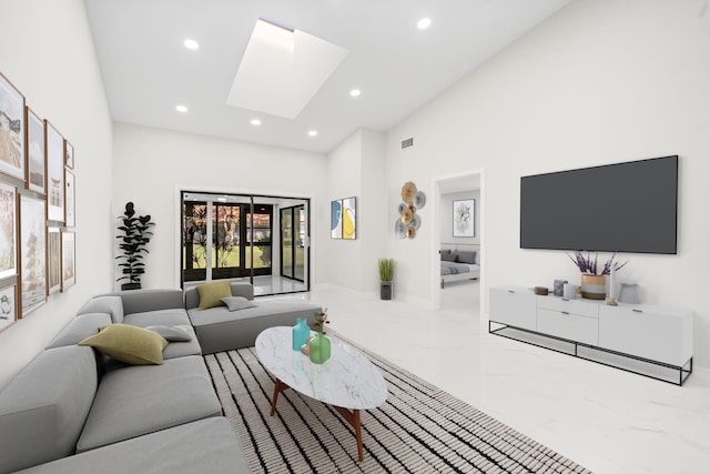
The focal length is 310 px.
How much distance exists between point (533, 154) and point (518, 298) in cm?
175

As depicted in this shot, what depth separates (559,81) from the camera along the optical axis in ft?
11.5

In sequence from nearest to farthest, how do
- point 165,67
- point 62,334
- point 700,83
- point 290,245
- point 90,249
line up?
point 62,334 < point 700,83 < point 90,249 < point 165,67 < point 290,245

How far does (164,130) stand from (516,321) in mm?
6404

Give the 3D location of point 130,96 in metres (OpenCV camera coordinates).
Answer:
(-3.29, -2.06, 4.48)

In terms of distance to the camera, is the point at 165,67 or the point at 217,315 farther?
the point at 165,67

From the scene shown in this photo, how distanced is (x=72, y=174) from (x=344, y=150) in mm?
4682

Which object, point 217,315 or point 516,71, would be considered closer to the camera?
point 217,315

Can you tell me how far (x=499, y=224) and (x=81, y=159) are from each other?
15.5 feet

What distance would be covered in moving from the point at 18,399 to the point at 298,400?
152cm

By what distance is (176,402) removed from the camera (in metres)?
1.54

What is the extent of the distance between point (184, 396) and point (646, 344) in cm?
351

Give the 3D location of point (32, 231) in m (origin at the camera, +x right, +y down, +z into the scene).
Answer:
(-1.75, -0.03, 1.67)

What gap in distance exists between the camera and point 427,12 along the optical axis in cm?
332

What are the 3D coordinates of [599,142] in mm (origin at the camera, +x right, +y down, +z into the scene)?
(2556, -985, 3199)

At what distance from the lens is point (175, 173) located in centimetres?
564

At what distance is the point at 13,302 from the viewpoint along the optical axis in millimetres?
1430

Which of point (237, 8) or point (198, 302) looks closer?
point (237, 8)

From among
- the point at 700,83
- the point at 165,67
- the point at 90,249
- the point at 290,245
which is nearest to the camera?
the point at 700,83

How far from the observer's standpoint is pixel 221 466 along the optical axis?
1.09 metres

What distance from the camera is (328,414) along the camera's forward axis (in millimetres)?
2086

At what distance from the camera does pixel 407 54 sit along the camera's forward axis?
13.2 ft

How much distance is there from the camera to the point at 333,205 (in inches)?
269
